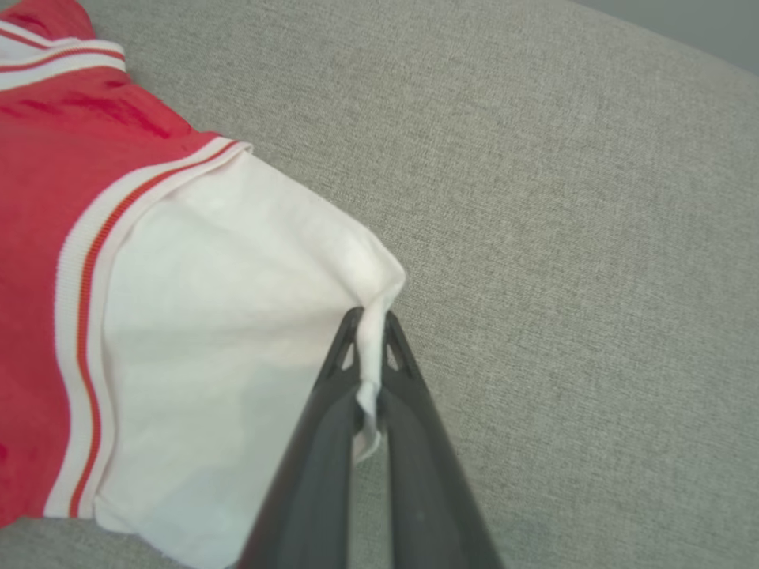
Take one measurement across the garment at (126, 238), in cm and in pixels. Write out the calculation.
Physical size ≈ 17.3 cm
Opposite edges: (126, 74), (126, 530)
Apparent size = 530 - 74 = 456 px
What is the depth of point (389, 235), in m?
0.164
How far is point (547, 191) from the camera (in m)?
0.176
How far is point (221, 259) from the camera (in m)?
0.129
